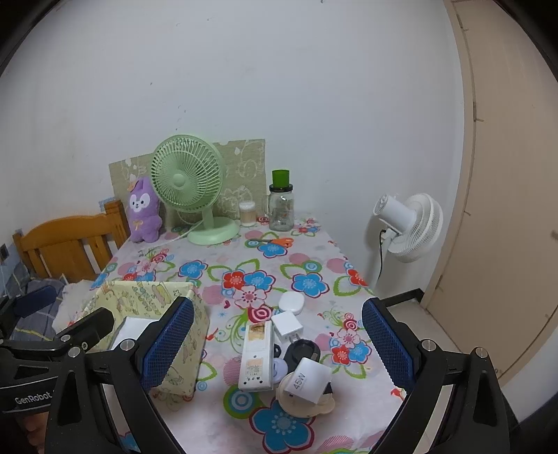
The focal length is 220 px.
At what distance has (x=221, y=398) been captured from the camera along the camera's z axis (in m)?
0.232

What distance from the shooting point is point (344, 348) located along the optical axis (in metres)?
0.302

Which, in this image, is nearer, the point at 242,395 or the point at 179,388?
the point at 179,388

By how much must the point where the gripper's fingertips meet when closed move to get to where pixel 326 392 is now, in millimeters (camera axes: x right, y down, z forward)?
(65, 169, 100)

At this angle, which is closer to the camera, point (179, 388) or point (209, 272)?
point (179, 388)

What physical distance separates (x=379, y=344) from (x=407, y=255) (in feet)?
2.401

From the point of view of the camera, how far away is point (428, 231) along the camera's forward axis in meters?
0.603

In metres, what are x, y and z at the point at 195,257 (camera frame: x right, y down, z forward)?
(-0.222, 0.050, 0.553)

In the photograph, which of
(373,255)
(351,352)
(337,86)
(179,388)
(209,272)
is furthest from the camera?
(373,255)

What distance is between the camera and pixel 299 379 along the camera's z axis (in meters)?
0.227

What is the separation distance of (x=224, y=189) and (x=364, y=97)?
637 millimetres

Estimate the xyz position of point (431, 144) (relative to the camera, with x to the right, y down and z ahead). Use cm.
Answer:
(73.6, -45.0, 75.2)

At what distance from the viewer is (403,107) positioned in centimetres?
66.0

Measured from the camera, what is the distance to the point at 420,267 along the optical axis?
1118mm

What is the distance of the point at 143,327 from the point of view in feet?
1.063

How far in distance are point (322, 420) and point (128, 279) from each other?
0.537m

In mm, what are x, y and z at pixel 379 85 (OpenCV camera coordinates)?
(402, -601, 610)

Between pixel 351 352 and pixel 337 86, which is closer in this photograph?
pixel 351 352

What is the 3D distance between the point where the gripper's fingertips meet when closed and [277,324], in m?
0.227

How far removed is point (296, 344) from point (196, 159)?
1.459ft

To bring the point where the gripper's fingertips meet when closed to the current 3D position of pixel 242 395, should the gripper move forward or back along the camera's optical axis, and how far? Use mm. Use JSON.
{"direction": "forward", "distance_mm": 108}

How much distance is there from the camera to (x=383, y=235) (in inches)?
29.58

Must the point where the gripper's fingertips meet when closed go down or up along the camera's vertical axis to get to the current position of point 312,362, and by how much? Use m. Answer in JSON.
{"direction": "down", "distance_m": 0.125}

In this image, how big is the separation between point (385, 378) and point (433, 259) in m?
1.196

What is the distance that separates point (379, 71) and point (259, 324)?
0.943m

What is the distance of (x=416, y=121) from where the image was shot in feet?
2.274

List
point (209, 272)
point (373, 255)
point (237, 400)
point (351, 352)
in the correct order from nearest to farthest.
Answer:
point (237, 400), point (351, 352), point (209, 272), point (373, 255)
